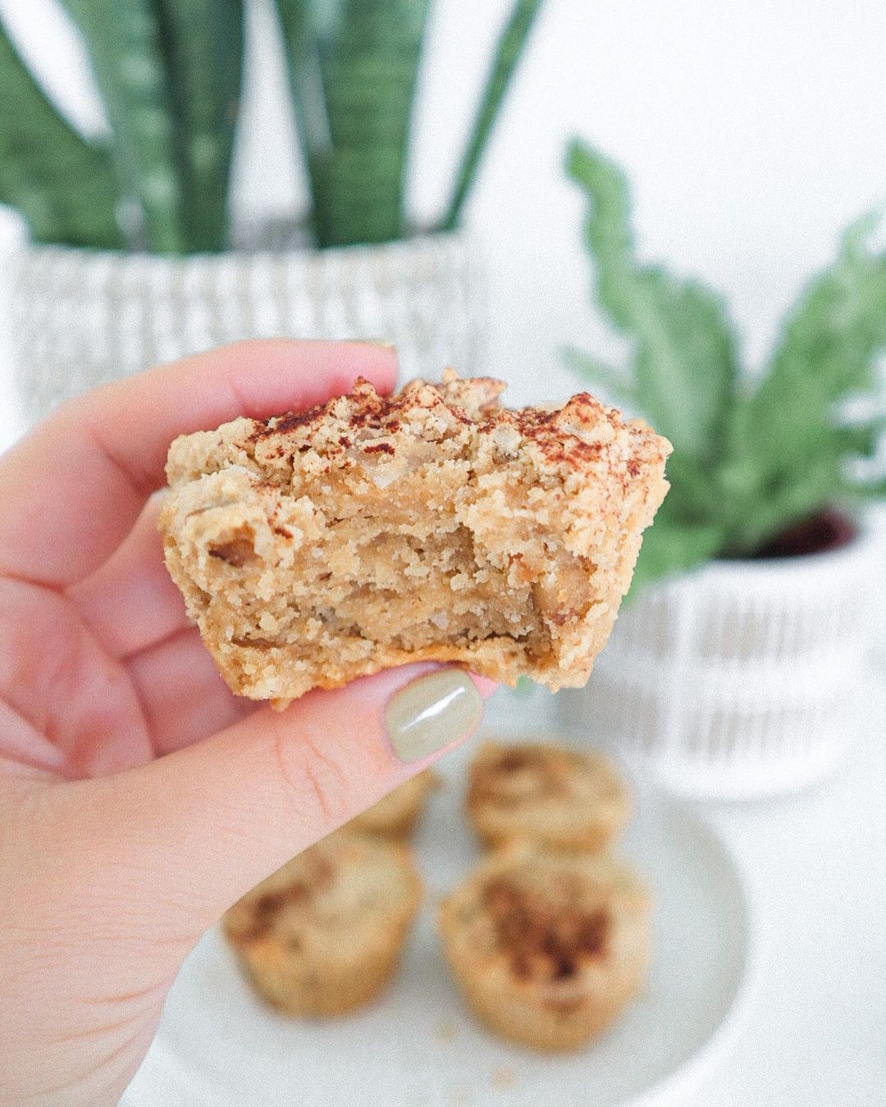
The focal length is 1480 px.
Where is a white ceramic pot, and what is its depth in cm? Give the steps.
Location: (235, 303)
Edges: (12, 320), (477, 290)
Span in pixels = sqrt((477 - 12)^2 + (320 - 290)^2) = 466 px
Actual span ≈ 16.8 cm
Depth = focal length * actual span / span in pixels = 1480 * 16.8 / 466 = 53.4 cm
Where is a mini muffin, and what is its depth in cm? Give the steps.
Location: (548, 945)
Edges: (445, 938), (648, 949)
Span in pixels = sqrt((648 - 445)^2 + (949 - 938)^2) = 203 px
Actual span ≈ 6.5 cm
Depth = focal length * actual span / span in pixels = 1480 * 6.5 / 203 = 47.4 cm
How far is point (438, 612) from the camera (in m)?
0.359
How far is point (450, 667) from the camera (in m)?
0.364
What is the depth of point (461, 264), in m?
0.562
